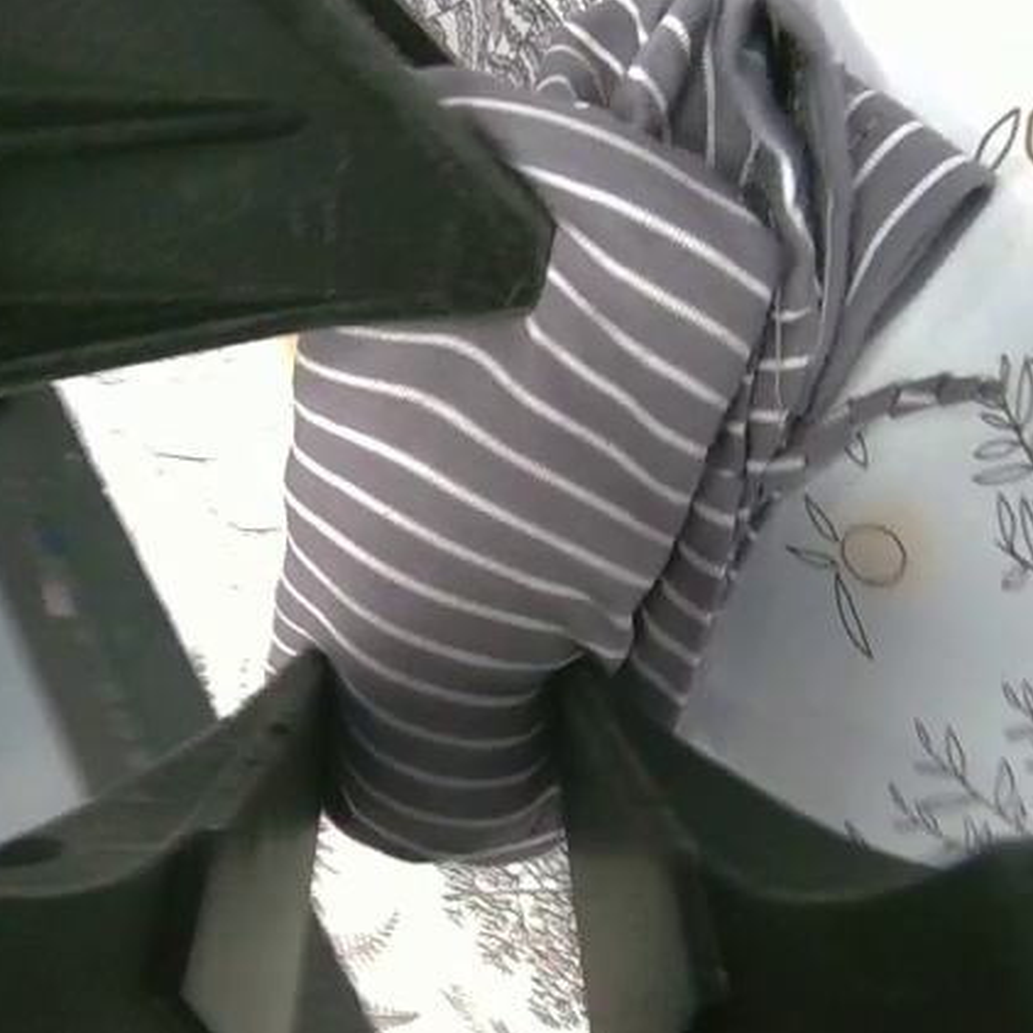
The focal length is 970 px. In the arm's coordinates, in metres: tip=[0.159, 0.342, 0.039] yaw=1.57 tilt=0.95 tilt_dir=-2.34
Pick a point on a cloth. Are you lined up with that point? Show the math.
Cloth: at (532, 493)
Going straight down, the gripper lands at: (557, 632)
Gap right in the picture: about 0.027 m (measured in the arm's xy plane; from this camera angle, the point appears left of the landing spot)
Gap up in the picture: about 0.034 m
Picture right, in the arm's axes = (cos(yaw), sin(yaw)) = (cos(1.57), sin(1.57)) = (0.001, 1.000)
Picture up, in the arm's axes = (-sin(yaw), cos(yaw)) = (-1.000, 0.001)
Move = gap right * picture right + gap up * picture up = 0.027 * (0.001, 1.000) + 0.034 * (-1.000, 0.001) = (-0.034, 0.027) m
Target = tip + move = (0.159, 0.342) + (-0.034, 0.027) = (0.125, 0.369) m
Distance to move = sqrt((-0.034)^2 + 0.027^2) = 0.043 m
Lined up (within 0.02 m)? 0.043 >= 0.02, so no
